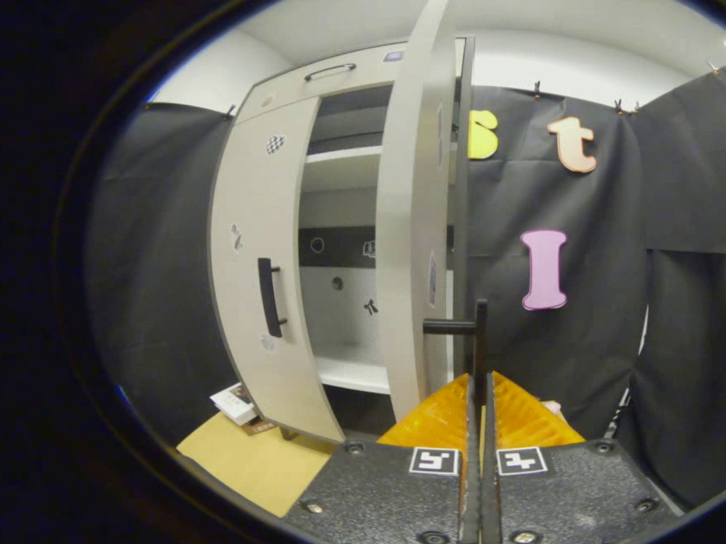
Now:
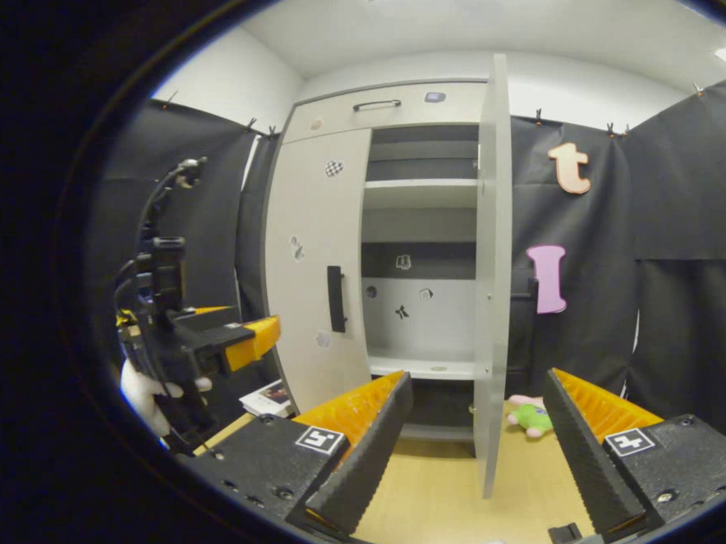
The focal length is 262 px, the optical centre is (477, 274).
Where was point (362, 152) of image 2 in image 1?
[306, 122]
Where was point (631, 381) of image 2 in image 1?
[636, 384]
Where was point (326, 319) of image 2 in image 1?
[263, 320]
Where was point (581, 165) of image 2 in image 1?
[585, 141]
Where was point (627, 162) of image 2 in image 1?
[637, 141]
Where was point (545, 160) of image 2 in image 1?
[544, 135]
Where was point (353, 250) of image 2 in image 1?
[289, 236]
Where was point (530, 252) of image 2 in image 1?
[524, 237]
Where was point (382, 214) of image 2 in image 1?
[348, 195]
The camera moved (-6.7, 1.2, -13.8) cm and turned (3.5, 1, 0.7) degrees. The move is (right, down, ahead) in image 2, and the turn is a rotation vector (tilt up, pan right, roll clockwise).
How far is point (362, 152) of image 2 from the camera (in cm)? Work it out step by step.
In image 1: (306, 122)
Lens distortion: too large to triangulate
Estimated depth ≈ 45.9 cm
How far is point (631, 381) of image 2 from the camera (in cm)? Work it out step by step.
In image 1: (636, 384)
Lens distortion: too large to triangulate
Estimated depth ≈ 103.9 cm
